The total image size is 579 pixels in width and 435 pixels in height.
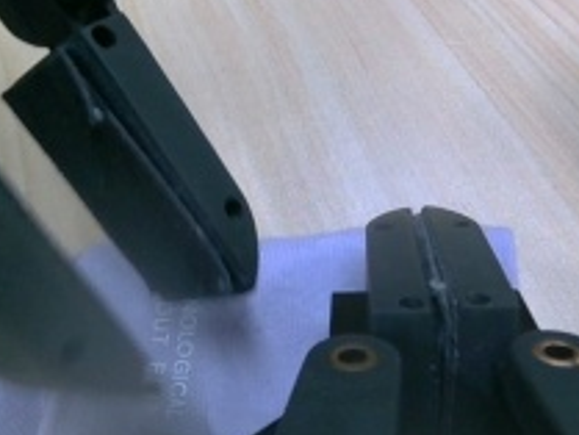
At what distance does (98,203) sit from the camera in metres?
0.091

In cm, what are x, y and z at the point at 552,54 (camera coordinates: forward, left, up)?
(16.6, -7.6, 4.7)

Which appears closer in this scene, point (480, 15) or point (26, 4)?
point (26, 4)

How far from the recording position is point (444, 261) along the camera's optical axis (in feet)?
0.233

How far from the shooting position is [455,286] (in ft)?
0.212

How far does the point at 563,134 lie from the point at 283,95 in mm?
80

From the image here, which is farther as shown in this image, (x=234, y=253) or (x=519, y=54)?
(x=519, y=54)

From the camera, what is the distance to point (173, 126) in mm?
82

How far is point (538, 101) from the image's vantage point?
0.158 m

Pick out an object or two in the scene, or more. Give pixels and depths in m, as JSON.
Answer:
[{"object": "small white cloth", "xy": [195, 378], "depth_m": 0.106}]

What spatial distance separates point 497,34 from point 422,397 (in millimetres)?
141

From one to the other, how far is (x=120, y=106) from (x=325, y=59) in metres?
0.115

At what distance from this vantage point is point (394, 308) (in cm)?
6.2

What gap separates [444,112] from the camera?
163mm

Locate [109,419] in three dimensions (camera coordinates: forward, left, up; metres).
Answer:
(0.106, 0.030, -0.034)

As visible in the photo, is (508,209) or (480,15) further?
(480,15)

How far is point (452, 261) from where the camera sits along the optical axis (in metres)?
0.070

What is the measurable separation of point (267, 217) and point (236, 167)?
0.066ft
